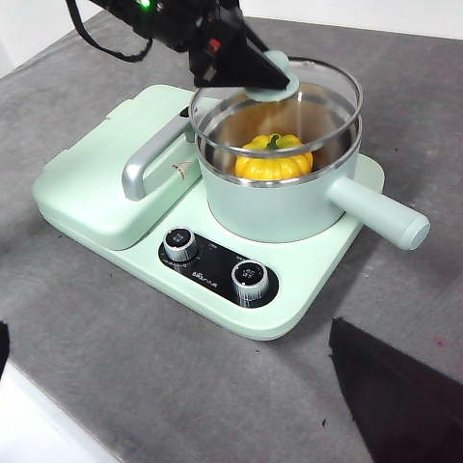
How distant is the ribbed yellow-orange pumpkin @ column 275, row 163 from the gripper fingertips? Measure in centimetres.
It's 31.1 centimetres.
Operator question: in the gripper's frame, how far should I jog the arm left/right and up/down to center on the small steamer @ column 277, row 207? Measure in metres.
It's 0.100 metres to the right and 0.054 metres down.
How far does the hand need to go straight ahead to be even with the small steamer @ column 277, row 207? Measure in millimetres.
It's 276 millimetres.
